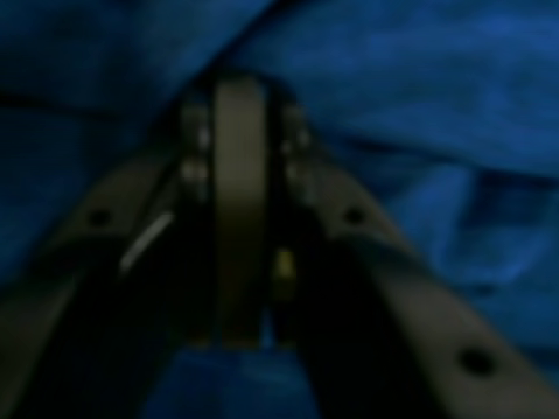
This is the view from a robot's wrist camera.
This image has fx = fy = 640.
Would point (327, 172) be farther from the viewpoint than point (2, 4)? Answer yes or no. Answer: No.
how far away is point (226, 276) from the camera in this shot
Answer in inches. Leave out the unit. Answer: 3.9
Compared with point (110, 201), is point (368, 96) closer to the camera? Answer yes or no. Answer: No.
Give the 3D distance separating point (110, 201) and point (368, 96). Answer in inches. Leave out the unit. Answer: 2.4
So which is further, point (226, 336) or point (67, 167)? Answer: point (67, 167)
